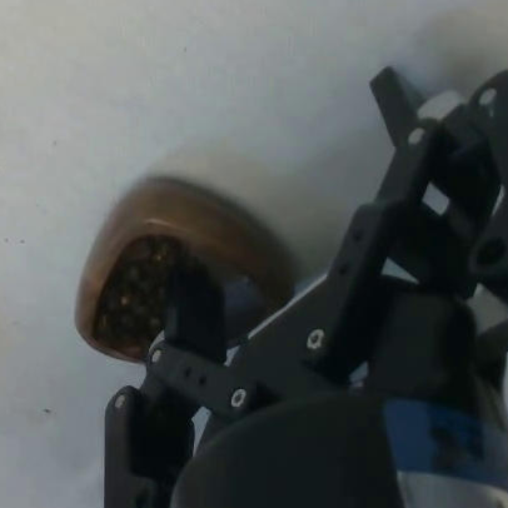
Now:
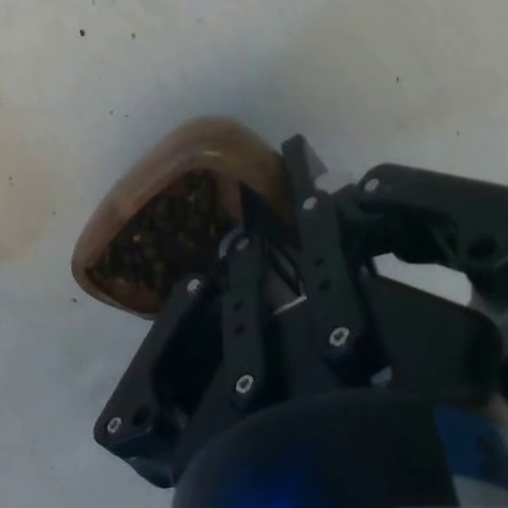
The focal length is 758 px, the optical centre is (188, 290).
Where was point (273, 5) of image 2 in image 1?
[126, 117]
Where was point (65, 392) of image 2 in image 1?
[72, 490]
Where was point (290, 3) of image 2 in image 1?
[144, 111]
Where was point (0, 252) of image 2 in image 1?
out of view
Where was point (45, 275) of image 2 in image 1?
[8, 391]
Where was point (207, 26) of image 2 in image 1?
[66, 148]
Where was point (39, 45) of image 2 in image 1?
out of view
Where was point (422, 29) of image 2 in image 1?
[304, 114]
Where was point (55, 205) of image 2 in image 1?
out of view
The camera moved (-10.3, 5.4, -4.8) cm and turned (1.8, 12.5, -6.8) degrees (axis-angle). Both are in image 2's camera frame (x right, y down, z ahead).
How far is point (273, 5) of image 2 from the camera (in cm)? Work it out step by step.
Match in image 1: (126, 117)
Lens distortion: small
Without the rotation = (126, 117) rotated by (-1.8, -12.5, 6.8) degrees = (-24, 119)
Parallax in x = -24 - 273 = -297 px
Pixels from centre = -24 - 188 = -212 px
Depth = (focal length * move right - pixels from centre * move ahead) / parallax = (758 * (-10.3) - (-212) * (-4.8)) / (-297) = (-7807.4 - 1017.6) / (-297) = -8825 / (-297) = 29.7 cm
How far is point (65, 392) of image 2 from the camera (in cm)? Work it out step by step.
Match in image 1: (72, 490)
Lens distortion: small
Without the rotation = (72, 490) rotated by (-1.8, -12.5, 6.8) degrees = (-134, 503)
Parallax in x = -134 - 65 = -199 px
Pixels from centre = -134 - 188 = -322 px
Depth = (focal length * move right - pixels from centre * move ahead) / parallax = (758 * (-10.3) - (-322) * (-4.8)) / (-199) = (-7807.4 - 1545.6) / (-199) = -9353 / (-199) = 47.0 cm
